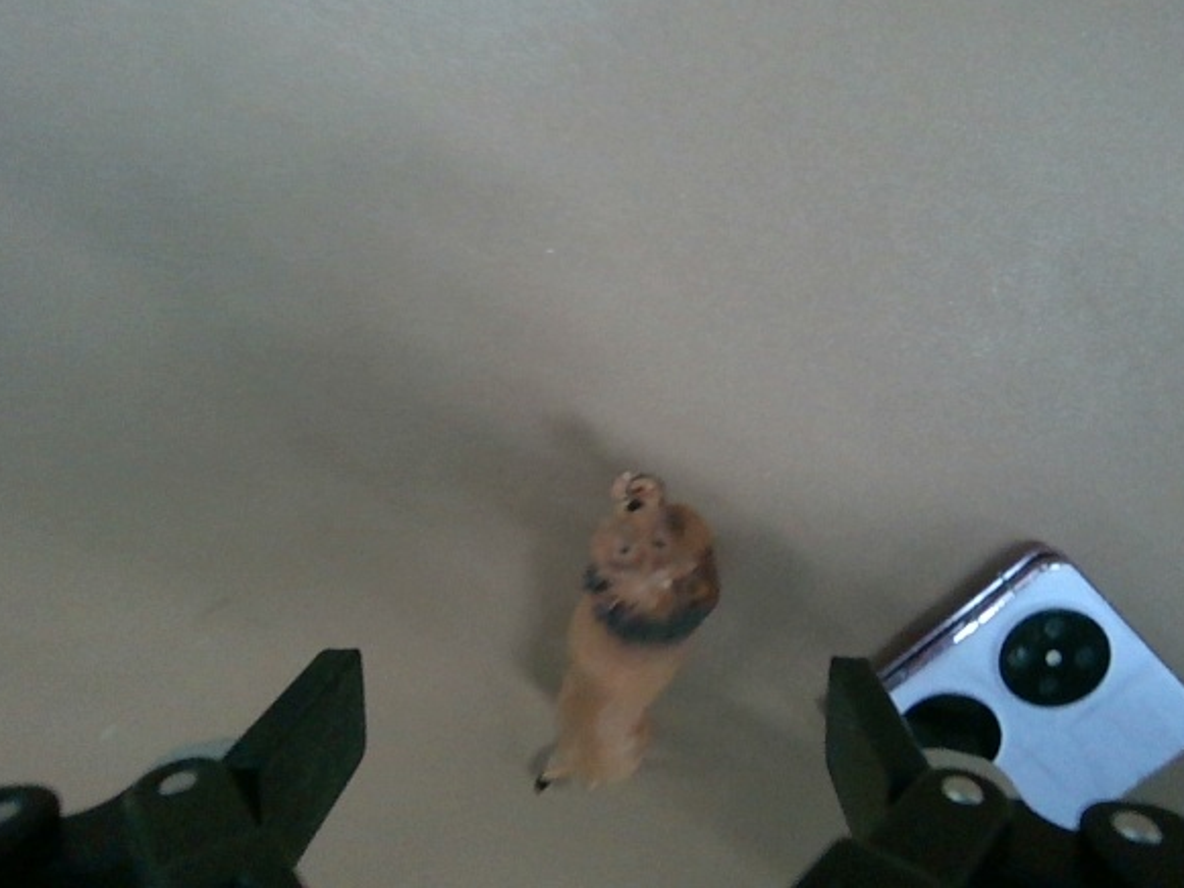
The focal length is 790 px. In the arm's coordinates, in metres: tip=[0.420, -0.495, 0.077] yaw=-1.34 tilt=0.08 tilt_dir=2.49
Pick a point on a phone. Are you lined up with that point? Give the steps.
Phone: at (1028, 675)
Where the gripper would land: (611, 643)
Error right in the image ≈ 0.120 m
Error up in the image ≈ -0.029 m
Image right, in the arm's axes = (cos(yaw), sin(yaw)) = (cos(-1.34), sin(-1.34)) = (0.229, -0.973)
Image up, in the arm's axes = (-sin(yaw), cos(yaw)) = (0.973, 0.229)
Move = error right × image right + error up × image up = 0.120 × (0.229, -0.973) + (-0.029) × (0.973, 0.229) = (-0.001, -0.123) m
New position = tip + move = (0.420, -0.495) + (-0.001, -0.123) = (0.419, -0.618) m
Length of the move = √((-0.001)² + (-0.123)²) = 0.123 m
Lined up (within 0.02 m)? 0.123 ≥ 0.02, so no
